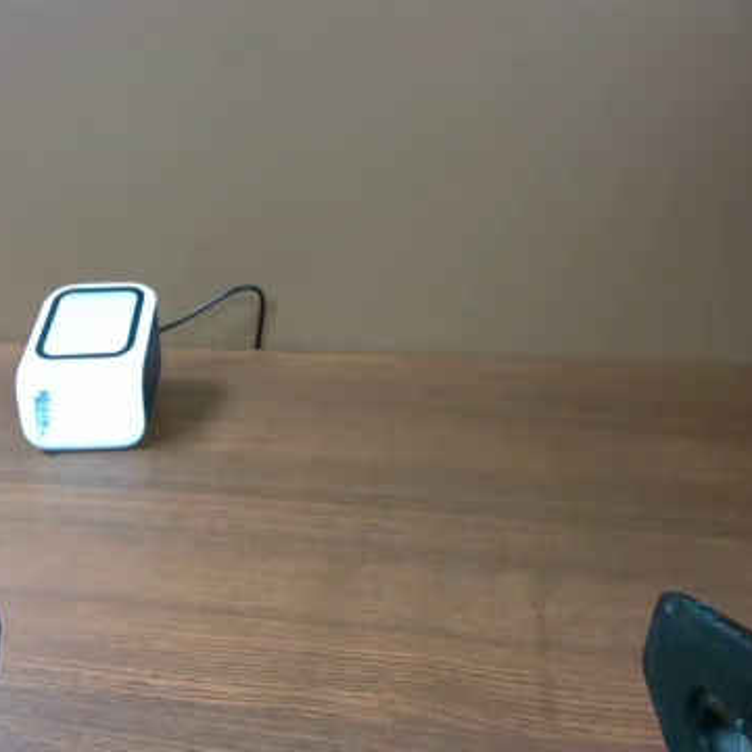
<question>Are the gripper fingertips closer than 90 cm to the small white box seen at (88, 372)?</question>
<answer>Yes</answer>
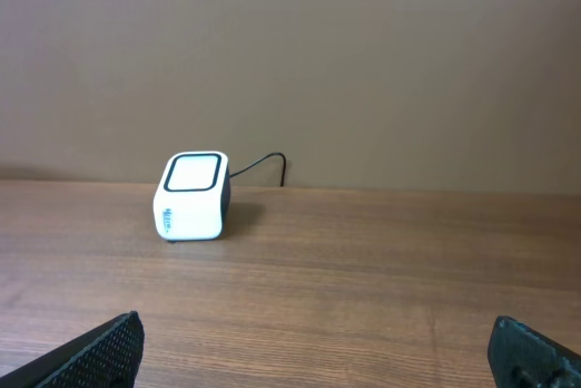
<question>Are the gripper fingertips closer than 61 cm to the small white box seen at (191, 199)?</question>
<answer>Yes</answer>
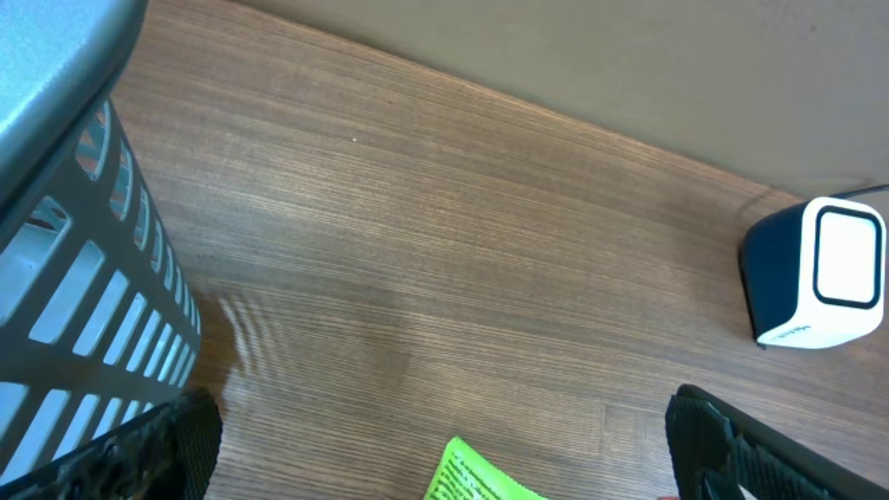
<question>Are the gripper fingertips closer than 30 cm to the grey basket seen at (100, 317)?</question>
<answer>Yes</answer>
